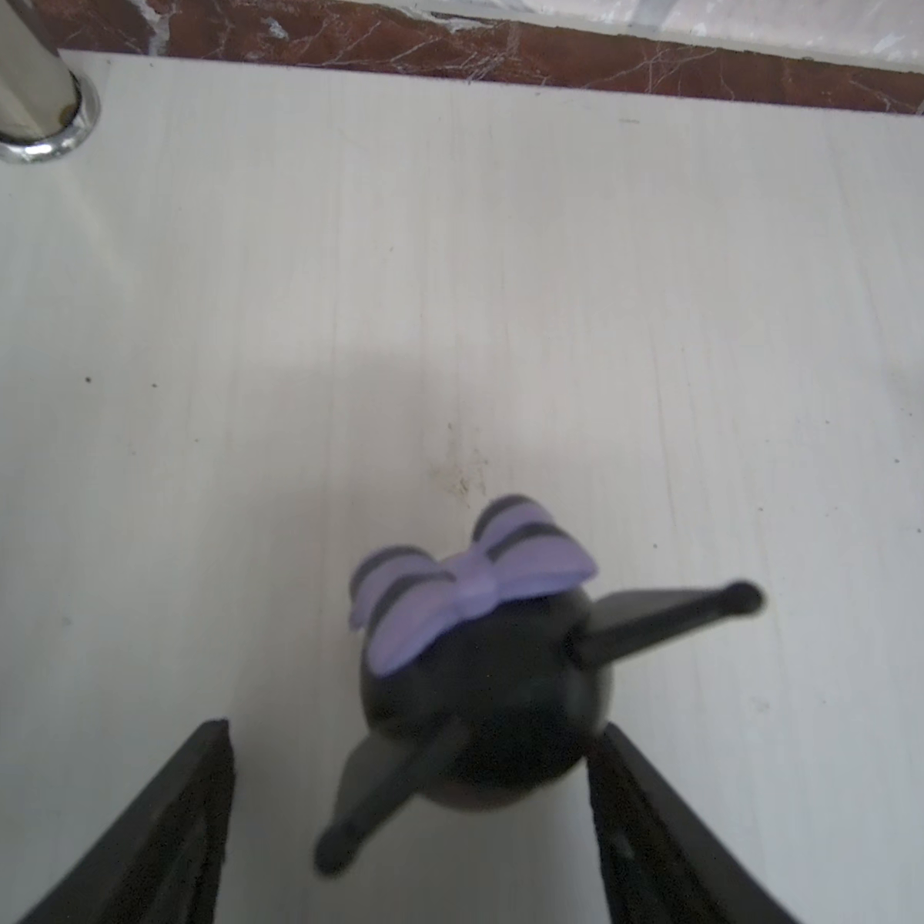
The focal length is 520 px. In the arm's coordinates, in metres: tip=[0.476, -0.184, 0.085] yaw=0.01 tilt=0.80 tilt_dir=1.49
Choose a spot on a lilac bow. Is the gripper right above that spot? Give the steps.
Lilac bow: at (473, 584)
Where the gripper would land: (415, 751)
Offset right in the image ~ 0.002 m
Offset up in the image ~ 0.023 m
Image right, in the arm's axes = (cos(yaw), sin(yaw)) = (cos(0.01), sin(0.01)) = (1.000, 0.010)
Image up, in the arm's axes = (-sin(yaw), cos(yaw)) = (-0.010, 1.000)
Move = offset right * image right + offset up * image up = 0.002 * (1.000, 0.010) + 0.023 * (-0.010, 1.000) = (0.002, 0.023) m
New position = tip + move = (0.476, -0.184) + (0.002, 0.023) = (0.478, -0.161) m
Length of the move = sqrt(0.002**2 + 0.023**2) = 0.023 m
Lined up (within 0.02 m)? 0.023 >= 0.02, so no
